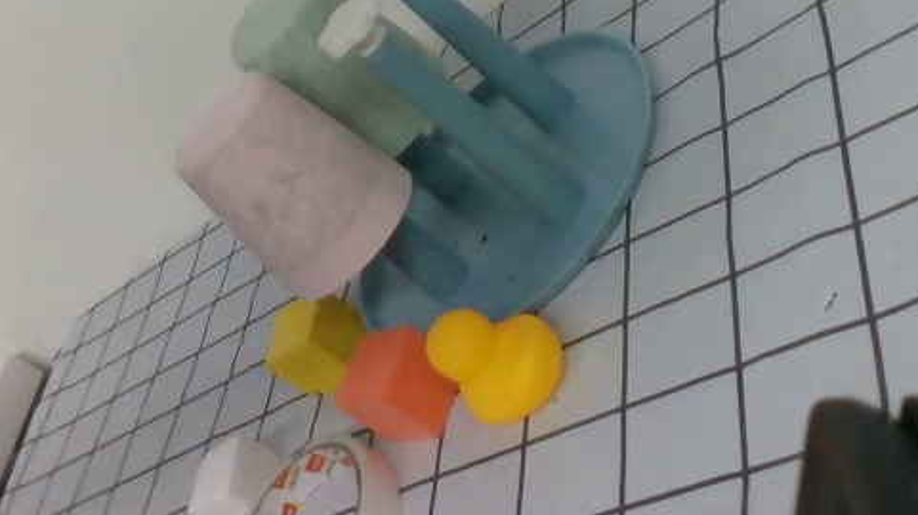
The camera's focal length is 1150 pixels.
Is the yellow duck small enough across to fit a 7 centimeters opening?
yes
Is the orange block located at (396,395) small enough across to fit a 2.9 centimeters opening?
no
How far away from the viewer does the yellow duck sit, in centimeters? Just the number.
38.0
